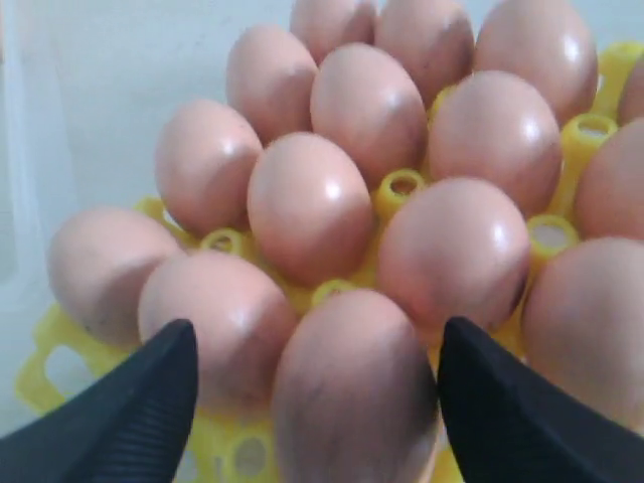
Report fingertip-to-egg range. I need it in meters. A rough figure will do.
0.02 meters
